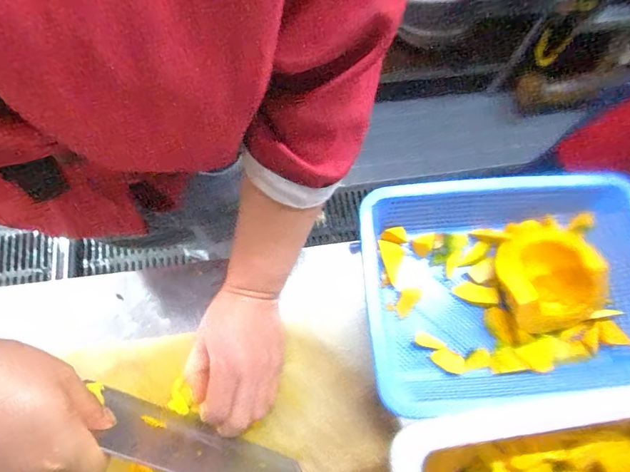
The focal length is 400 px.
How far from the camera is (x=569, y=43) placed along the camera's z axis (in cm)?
115.8

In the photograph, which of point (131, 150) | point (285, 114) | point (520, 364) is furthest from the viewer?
point (520, 364)

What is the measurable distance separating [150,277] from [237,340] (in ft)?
0.547

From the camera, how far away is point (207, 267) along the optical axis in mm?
477

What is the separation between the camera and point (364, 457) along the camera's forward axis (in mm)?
404

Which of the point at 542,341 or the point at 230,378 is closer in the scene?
the point at 230,378

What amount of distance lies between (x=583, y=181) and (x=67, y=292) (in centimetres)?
57.7

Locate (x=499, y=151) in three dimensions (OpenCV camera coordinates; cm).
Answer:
(67.8, -31.0, 146.0)

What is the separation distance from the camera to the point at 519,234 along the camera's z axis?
475 mm

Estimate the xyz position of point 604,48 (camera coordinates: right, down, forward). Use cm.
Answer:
(77.4, -50.2, 105.6)

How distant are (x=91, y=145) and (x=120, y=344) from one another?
0.277 m

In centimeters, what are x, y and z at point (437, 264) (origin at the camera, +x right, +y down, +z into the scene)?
(14.9, 3.5, 48.4)

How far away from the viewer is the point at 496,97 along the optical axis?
143.4 centimetres

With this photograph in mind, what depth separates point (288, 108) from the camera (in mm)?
285

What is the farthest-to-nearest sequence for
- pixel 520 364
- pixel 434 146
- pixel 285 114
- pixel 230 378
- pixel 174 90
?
pixel 434 146 > pixel 520 364 > pixel 230 378 > pixel 285 114 > pixel 174 90

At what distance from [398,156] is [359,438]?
111.3 cm

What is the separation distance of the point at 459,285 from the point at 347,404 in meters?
0.188

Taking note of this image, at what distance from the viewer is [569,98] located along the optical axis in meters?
1.175

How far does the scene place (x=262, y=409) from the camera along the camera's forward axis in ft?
1.250

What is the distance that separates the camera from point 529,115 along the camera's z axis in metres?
1.355

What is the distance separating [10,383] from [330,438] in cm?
29.1

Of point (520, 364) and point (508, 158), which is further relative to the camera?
point (508, 158)

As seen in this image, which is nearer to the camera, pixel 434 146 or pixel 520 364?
pixel 520 364
